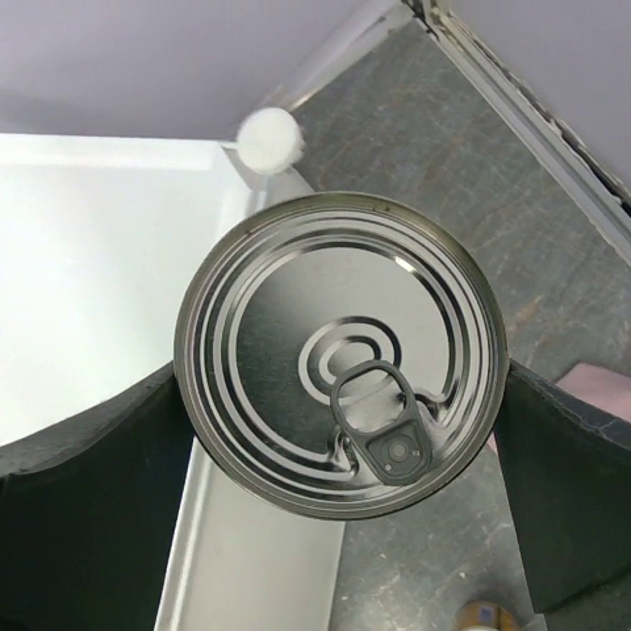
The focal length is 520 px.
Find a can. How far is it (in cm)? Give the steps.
Location: (343, 360)
Edge pixels: (187, 407), (498, 303)
Apparent span = √((498 - 187)² + (407 - 303)²) = 328 px
Real span ≈ 8.0 cm
Depth = focal length × real span / apparent span = 520 × 8.0 / 328 = 12.7 cm
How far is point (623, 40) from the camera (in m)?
0.404
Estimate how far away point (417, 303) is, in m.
0.128
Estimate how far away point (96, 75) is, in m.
0.488
